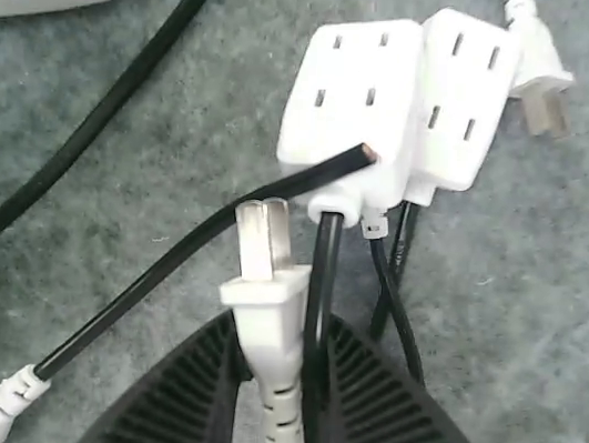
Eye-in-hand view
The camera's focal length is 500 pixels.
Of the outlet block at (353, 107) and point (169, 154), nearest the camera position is the outlet block at (353, 107).
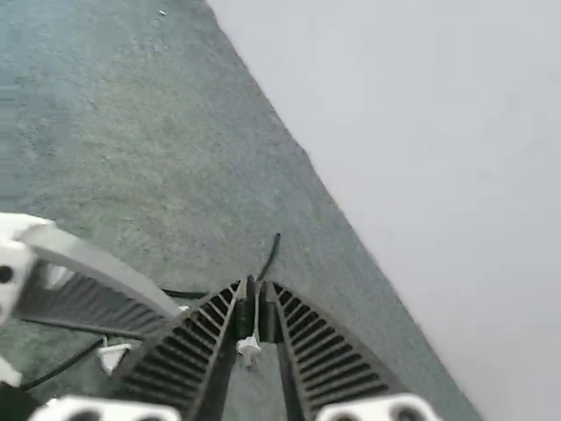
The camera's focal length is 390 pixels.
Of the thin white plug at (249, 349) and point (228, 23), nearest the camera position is the thin white plug at (249, 349).
